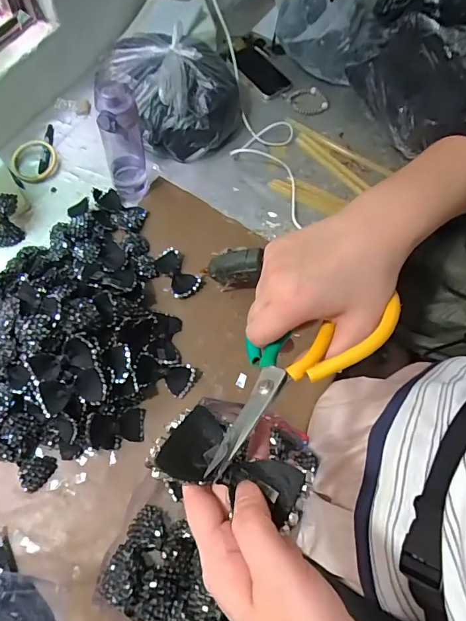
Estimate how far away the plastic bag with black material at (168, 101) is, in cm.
85.9
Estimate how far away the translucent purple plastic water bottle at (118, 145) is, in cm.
75.5
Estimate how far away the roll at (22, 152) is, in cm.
86.1
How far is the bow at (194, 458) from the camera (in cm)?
25.9
